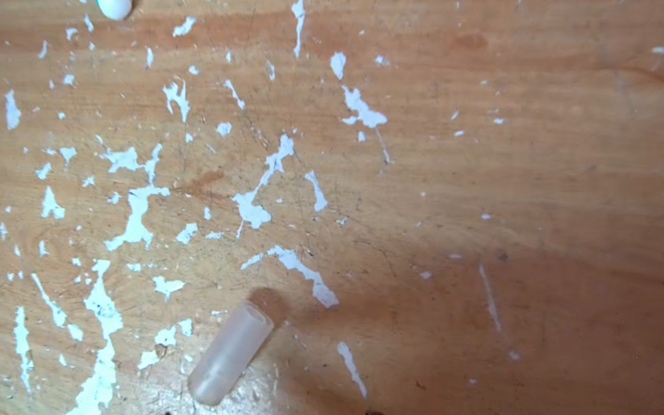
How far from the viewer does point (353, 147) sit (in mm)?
137

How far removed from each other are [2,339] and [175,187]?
0.114 metres

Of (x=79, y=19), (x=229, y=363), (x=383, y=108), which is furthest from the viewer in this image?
(x=79, y=19)

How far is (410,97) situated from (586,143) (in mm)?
56

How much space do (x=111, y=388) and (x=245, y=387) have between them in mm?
61

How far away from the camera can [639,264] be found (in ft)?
0.404

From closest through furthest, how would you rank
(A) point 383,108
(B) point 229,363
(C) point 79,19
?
(B) point 229,363
(A) point 383,108
(C) point 79,19

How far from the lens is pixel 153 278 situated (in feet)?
0.447

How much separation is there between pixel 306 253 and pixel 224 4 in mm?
108

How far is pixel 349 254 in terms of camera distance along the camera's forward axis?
0.131 meters

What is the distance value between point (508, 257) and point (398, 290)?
1.42 inches

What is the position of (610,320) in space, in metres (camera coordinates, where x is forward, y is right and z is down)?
(0.121, 0.083, 0.033)

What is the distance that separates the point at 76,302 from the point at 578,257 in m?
0.193

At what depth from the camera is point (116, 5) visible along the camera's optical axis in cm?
14.8

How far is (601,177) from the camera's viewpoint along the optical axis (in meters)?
0.128

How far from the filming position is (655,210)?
4.94 inches

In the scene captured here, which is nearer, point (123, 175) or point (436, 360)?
point (436, 360)

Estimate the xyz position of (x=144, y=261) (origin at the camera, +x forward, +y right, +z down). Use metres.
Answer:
(0.138, -0.081, 0.022)

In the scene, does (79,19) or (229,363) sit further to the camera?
(79,19)

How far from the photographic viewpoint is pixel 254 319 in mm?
120

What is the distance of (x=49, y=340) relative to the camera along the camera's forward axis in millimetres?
137

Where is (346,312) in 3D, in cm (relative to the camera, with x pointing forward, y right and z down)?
(12.8, 0.4, 3.6)
